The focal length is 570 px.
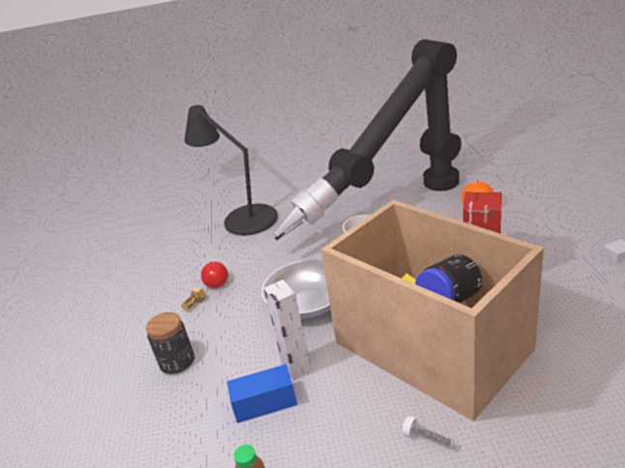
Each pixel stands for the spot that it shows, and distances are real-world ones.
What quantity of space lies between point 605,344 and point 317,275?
1.886ft

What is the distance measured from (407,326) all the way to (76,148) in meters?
1.750

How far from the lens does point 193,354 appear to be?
112.1 centimetres

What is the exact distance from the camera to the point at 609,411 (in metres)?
0.894

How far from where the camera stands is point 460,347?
852 millimetres

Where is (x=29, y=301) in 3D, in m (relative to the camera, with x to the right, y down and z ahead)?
(-0.680, 0.163, 1.380)

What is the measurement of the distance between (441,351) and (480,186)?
0.619 metres

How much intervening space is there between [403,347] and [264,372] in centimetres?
24.5

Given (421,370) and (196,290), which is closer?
(421,370)

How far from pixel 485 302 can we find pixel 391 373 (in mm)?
275

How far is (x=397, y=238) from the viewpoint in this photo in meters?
1.127

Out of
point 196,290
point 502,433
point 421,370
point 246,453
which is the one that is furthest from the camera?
point 196,290

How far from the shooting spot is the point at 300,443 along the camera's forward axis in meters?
0.927

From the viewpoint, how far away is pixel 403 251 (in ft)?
3.716

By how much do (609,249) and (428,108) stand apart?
0.539m

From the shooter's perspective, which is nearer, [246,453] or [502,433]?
[246,453]

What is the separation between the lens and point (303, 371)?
1.047 m

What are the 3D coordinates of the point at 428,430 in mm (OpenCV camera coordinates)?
(179, 305, 891)

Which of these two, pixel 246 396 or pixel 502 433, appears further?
pixel 246 396

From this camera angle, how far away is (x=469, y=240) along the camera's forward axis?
996 millimetres

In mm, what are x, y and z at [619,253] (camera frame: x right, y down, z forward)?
(628, 41, 1179)

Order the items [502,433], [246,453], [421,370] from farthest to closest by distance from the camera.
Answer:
[421,370]
[502,433]
[246,453]

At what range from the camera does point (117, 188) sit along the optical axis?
1856 millimetres
